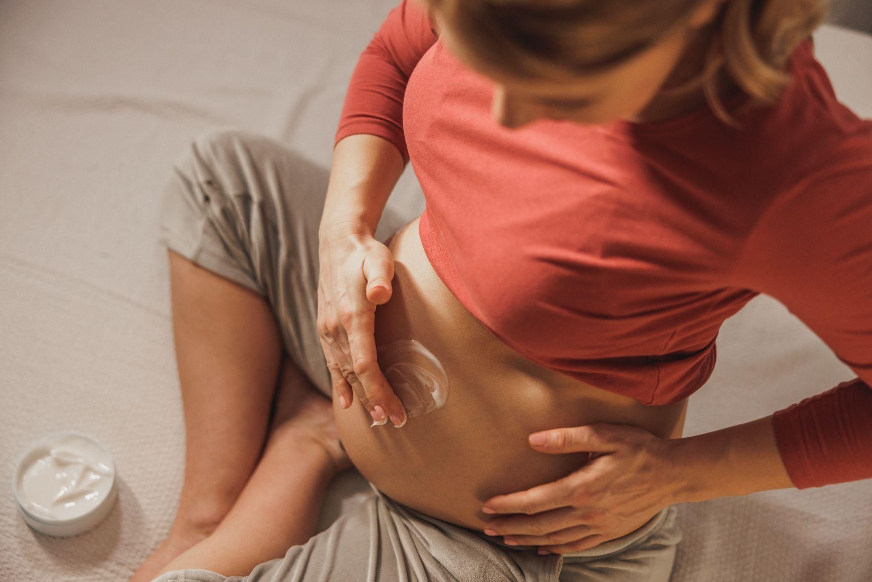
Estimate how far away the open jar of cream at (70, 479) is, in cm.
85.8
